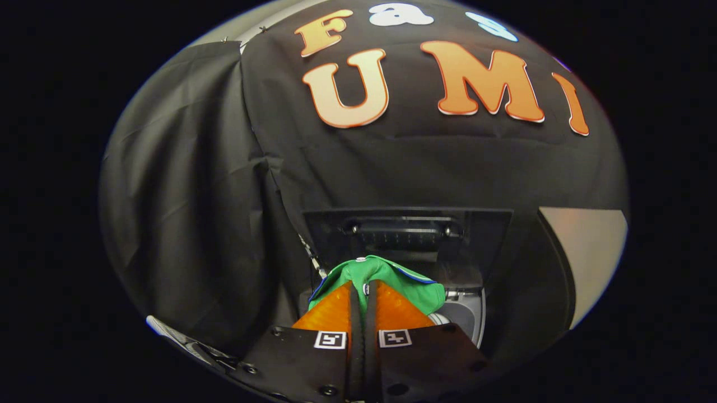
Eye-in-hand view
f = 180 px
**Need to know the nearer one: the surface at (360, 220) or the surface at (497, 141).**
surface at (360, 220)

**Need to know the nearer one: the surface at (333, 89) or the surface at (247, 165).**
surface at (333, 89)

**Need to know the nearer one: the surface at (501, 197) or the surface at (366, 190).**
surface at (501, 197)

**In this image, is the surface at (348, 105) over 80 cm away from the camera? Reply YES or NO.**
NO.

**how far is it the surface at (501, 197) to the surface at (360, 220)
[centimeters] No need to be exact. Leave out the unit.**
54

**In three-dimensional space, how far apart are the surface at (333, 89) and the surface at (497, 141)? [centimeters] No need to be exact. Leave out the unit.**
59

